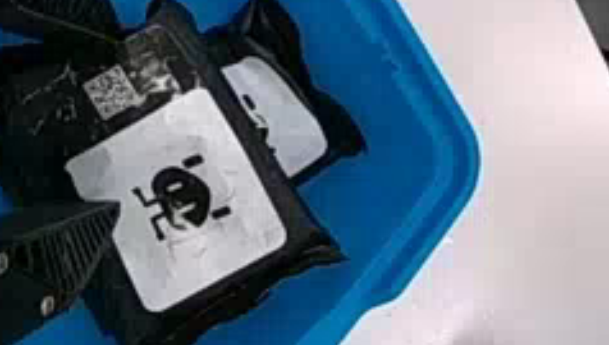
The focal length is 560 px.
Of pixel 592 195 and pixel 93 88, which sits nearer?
pixel 93 88

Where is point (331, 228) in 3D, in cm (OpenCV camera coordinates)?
(1.2, 2.5, 25.2)

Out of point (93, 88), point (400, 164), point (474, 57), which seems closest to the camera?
point (93, 88)

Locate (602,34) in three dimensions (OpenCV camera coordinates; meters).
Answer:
(0.910, -0.422, 1.656)

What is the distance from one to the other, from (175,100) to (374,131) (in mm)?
97

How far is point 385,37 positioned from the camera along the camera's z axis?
8.37 inches

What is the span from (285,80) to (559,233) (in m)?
0.261

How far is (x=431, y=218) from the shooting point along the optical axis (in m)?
0.232

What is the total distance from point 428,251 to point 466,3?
17.6cm

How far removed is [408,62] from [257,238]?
9.0cm

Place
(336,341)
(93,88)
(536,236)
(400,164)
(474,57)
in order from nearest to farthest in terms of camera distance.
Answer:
(93,88) < (336,341) < (400,164) < (474,57) < (536,236)

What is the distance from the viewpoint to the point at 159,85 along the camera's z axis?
0.631ft

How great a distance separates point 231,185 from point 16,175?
76mm

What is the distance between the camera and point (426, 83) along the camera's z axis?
0.220 m

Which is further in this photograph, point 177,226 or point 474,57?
point 474,57

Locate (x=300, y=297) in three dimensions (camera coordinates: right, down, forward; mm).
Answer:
(-2, 51, 231)

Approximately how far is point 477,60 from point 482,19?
0.026 metres

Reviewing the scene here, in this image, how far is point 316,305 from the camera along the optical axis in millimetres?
224

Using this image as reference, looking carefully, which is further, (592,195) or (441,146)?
(592,195)

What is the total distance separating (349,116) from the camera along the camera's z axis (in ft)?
0.830

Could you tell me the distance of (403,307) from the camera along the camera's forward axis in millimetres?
330

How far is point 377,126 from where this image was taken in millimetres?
248

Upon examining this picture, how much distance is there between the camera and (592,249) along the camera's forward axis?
0.417 m
